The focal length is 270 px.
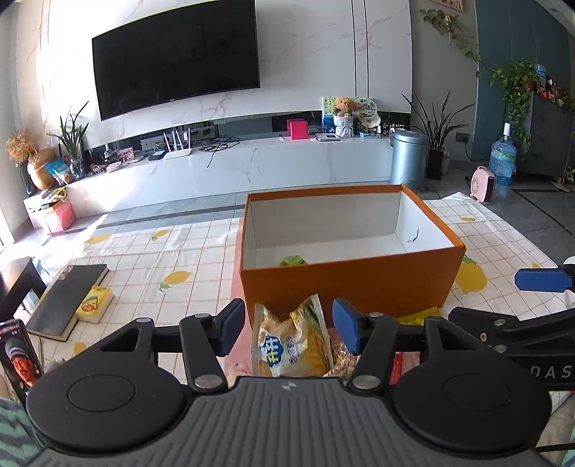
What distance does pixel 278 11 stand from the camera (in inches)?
52.22

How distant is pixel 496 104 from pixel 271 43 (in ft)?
7.102

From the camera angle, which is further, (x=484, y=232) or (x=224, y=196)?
(x=224, y=196)

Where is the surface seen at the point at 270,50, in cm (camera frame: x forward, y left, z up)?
(149.4, 13.0, 129.4)

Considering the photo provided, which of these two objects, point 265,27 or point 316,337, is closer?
point 316,337

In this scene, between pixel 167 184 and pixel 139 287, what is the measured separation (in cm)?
144.3

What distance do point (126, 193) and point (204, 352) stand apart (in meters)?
1.989

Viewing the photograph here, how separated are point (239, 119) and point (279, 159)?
458 mm

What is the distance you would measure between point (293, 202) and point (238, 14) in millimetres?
1597

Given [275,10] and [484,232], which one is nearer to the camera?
[484,232]

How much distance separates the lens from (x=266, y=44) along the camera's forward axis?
4.806 ft

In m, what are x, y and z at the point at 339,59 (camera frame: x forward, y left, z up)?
(1.572, -0.354, 1.284)

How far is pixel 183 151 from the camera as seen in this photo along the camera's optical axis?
1.675m

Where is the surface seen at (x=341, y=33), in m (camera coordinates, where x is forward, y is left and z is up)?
(1.455, -0.364, 1.457)

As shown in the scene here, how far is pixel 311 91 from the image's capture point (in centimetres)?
169.4

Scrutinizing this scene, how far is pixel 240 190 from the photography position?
178.6cm

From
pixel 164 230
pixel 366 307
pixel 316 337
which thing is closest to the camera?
pixel 316 337

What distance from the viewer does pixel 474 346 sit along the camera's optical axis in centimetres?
6.8

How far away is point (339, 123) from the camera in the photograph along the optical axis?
1.730 m

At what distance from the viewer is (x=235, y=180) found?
5.716 ft

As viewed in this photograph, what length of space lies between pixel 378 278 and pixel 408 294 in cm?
6.4

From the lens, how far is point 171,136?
5.558ft

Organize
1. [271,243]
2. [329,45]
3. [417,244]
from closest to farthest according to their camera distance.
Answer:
[417,244], [271,243], [329,45]
